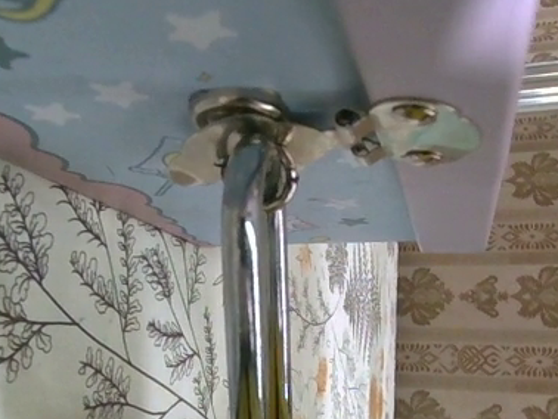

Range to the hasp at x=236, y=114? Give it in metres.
around 0.072 m
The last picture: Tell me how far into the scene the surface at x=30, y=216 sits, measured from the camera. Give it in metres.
around 0.097 m
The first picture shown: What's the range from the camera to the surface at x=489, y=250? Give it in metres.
around 0.658 m
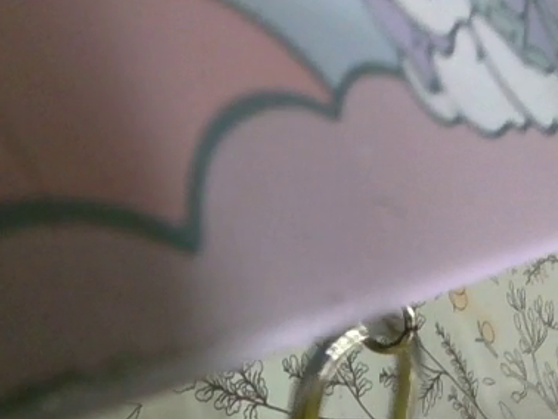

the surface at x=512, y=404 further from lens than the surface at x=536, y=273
no
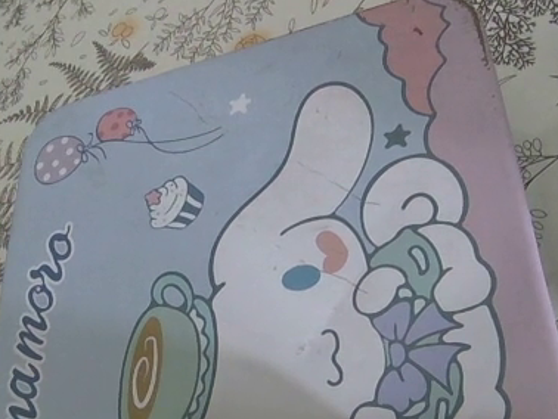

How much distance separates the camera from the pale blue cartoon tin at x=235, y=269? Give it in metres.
around 0.121 m
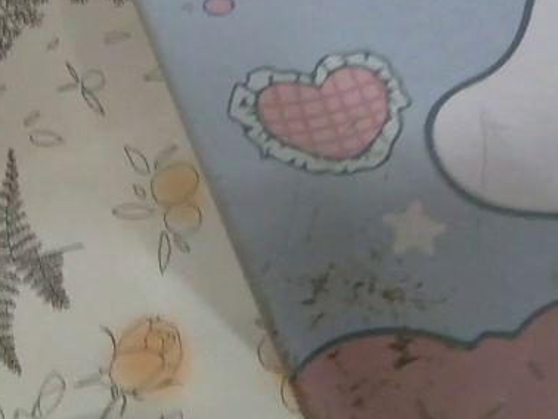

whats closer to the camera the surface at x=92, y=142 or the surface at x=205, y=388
the surface at x=205, y=388
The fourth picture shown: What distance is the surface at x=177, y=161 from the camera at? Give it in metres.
around 0.152 m
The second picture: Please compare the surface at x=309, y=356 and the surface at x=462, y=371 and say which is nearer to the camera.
the surface at x=309, y=356
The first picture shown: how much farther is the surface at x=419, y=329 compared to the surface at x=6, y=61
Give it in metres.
around 0.580 m
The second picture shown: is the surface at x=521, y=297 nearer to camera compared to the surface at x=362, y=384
no
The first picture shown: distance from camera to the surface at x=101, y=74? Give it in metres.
around 0.065 m
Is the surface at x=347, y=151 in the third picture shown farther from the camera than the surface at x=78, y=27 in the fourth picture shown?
no
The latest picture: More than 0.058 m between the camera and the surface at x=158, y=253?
yes
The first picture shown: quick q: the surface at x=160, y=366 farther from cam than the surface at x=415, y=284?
no
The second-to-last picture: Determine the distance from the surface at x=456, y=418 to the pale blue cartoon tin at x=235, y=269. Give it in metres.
around 0.052 m
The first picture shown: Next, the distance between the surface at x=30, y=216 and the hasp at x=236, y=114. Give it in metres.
around 0.046 m
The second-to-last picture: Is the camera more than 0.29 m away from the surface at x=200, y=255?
no
